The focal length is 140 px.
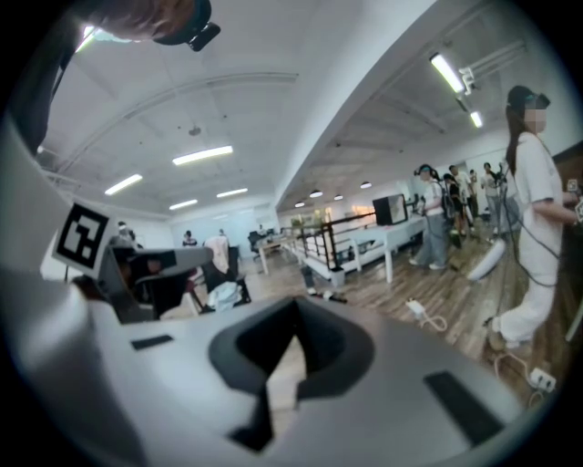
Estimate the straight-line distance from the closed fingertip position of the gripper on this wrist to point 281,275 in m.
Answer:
3.177

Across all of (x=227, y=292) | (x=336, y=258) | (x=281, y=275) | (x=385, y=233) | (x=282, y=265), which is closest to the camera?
(x=227, y=292)

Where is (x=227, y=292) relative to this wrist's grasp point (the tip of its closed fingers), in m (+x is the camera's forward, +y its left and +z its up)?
(1.145, 0.703, -0.609)

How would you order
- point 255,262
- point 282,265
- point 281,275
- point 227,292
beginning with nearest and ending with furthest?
1. point 227,292
2. point 281,275
3. point 282,265
4. point 255,262

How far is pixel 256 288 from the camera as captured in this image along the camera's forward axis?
253.4 cm

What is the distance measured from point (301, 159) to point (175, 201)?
5.758 metres

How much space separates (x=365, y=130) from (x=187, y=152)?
5276 millimetres

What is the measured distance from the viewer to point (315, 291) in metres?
2.018

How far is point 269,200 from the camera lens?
19.098ft

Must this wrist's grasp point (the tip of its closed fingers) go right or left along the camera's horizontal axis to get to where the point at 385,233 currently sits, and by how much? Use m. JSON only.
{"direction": "right", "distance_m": 1.175}

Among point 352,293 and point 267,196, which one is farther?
point 267,196

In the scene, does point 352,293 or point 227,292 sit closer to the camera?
point 227,292

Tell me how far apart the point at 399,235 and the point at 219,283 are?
2407 mm

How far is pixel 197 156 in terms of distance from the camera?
7.070 feet

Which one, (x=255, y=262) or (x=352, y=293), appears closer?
(x=352, y=293)

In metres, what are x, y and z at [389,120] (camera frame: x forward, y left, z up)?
(2.825, -2.693, 3.097)

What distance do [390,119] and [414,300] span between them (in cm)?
441.5

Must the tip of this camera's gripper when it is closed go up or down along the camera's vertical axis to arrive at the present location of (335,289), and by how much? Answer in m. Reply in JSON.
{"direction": "down", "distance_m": 0.874}

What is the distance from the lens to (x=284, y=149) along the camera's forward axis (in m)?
3.032

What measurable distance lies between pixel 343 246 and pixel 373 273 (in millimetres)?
746

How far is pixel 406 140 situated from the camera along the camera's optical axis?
12.793 ft

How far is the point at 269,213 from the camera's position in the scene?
5765mm

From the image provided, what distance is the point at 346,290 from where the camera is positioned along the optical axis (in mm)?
1824

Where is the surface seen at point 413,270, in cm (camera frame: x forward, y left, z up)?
(171.3, -186.2, -66.5)

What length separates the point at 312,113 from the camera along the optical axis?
150.1cm

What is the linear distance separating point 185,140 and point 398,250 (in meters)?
5.781

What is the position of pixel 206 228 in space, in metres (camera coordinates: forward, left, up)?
(5.016, 3.679, 0.005)
